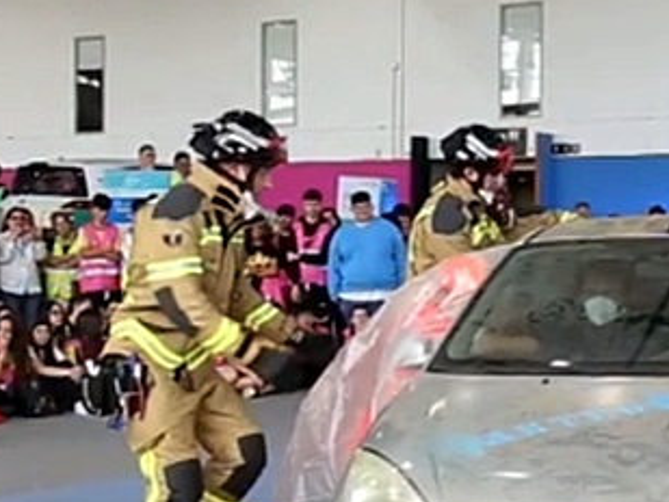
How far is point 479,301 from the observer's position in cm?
510

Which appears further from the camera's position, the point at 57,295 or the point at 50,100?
the point at 50,100

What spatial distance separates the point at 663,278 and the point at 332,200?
534 inches

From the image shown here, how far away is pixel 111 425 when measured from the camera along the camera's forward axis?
11679 mm

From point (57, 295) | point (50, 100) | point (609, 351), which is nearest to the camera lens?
point (609, 351)

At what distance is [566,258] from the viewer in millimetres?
5233

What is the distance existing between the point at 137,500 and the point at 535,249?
364 cm

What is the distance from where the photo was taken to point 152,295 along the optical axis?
5.12 m

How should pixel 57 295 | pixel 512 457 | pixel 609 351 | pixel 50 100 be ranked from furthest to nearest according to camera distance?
1. pixel 50 100
2. pixel 57 295
3. pixel 609 351
4. pixel 512 457

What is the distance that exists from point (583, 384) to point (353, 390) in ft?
4.93

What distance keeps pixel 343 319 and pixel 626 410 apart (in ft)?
34.6

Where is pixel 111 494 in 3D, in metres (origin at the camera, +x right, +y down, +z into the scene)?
(-1.19, 1.32, 8.44)

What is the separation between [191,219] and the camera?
5.14 metres

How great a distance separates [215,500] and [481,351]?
1.19 metres

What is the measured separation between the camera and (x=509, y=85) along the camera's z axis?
1766cm

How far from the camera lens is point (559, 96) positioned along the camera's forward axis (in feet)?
56.3

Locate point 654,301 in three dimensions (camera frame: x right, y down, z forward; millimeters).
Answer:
(1048, 167, 4889)

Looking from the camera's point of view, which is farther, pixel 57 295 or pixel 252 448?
pixel 57 295

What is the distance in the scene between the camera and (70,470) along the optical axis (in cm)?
939

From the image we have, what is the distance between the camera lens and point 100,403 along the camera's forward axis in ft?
21.0

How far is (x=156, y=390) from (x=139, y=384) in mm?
98

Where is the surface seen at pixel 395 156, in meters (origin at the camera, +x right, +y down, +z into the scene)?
(0.75, -1.14, 18.49)
